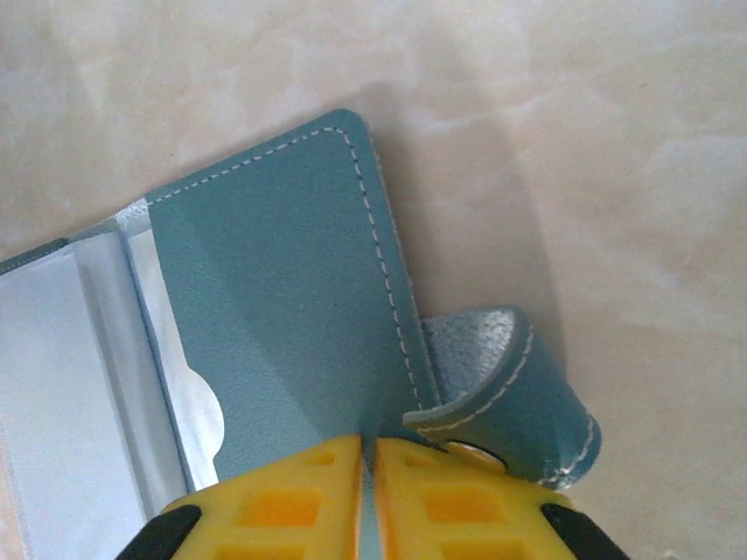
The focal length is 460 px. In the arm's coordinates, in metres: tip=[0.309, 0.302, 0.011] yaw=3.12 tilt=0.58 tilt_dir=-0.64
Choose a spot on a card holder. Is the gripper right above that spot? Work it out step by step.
Card holder: pixel (281, 268)
Going straight down, the gripper lands at: (376, 458)
Error right in the image ≈ -0.017 m
Error up in the image ≈ 0.039 m
Image right, in the arm's axes = (cos(yaw), sin(yaw)) = (cos(3.12), sin(3.12)) = (-1.000, 0.022)
Image up, in the arm's axes = (-sin(yaw), cos(yaw)) = (-0.022, -1.000)
Move = error right · image right + error up · image up = -0.017 · (-1.000, 0.022) + 0.039 · (-0.022, -1.000) = (0.016, -0.039) m
Target = tip + move = (0.309, 0.302) + (0.016, -0.039) = (0.325, 0.263) m
Length of the move = √(0.016² + (-0.039)²) = 0.042 m
Lined up (within 0.02 m)? 0.042 ≥ 0.02, so no
